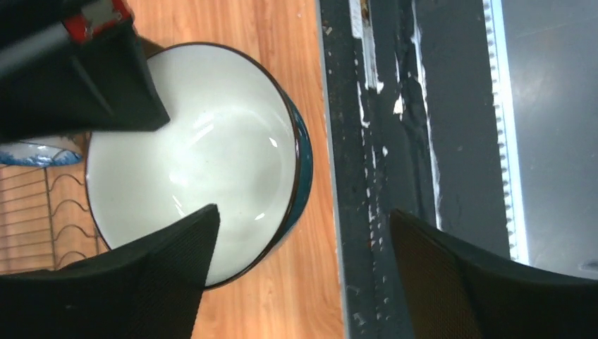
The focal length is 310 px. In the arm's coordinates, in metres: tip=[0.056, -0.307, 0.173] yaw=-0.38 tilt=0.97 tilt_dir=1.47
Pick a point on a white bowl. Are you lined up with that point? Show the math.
White bowl: at (216, 158)
Where the gripper would land, going straight down: (366, 199)
Gap right in the picture ≈ -0.061 m
Gap up in the picture ≈ 0.028 m
Picture right, in the arm's axes = (cos(yaw), sin(yaw)) = (cos(-0.38), sin(-0.38)) = (0.929, -0.371)
Picture up, in the arm's axes = (-sin(yaw), cos(yaw)) = (0.371, 0.929)
Move = gap right · picture right + gap up · picture up = -0.061 · (0.929, -0.371) + 0.028 · (0.371, 0.929) = (-0.046, 0.049) m
Goal = tip + move = (0.056, -0.307) + (-0.046, 0.049) = (0.010, -0.258) m
Distance to move = √((-0.046)² + 0.049²) = 0.067 m
Lined up (within 0.02 m)? 0.067 ≥ 0.02, so no
